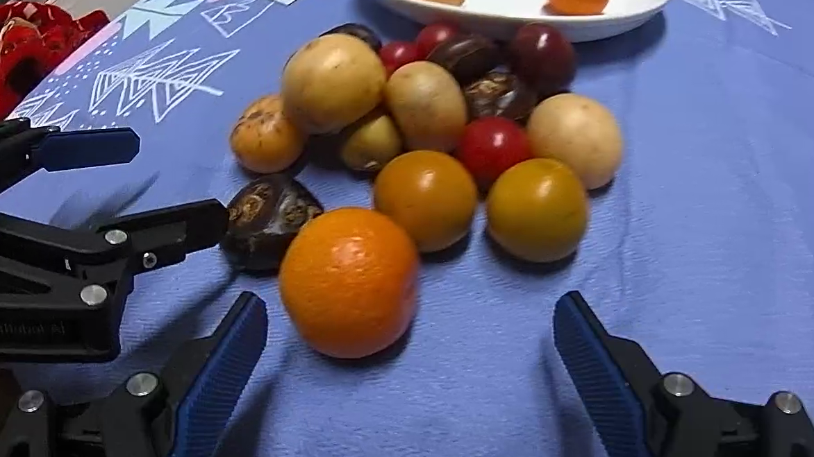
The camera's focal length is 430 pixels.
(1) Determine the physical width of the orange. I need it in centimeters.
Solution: about 4.2 cm
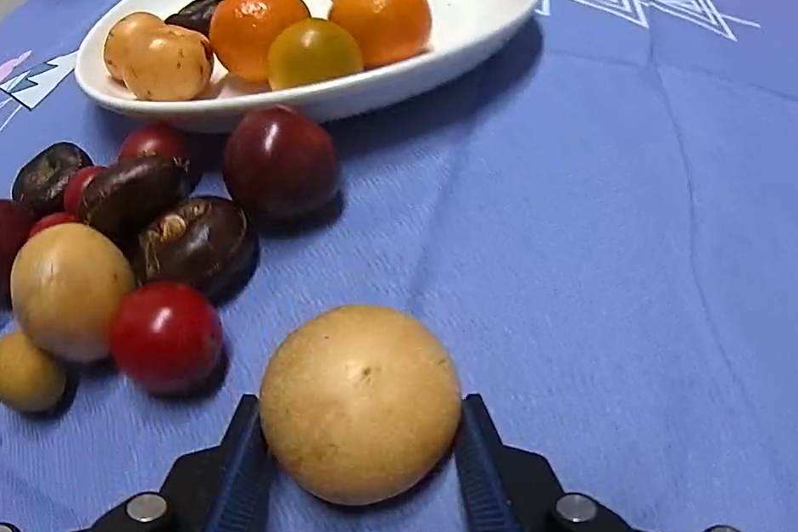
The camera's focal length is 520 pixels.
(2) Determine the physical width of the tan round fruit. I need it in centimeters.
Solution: about 4.4 cm
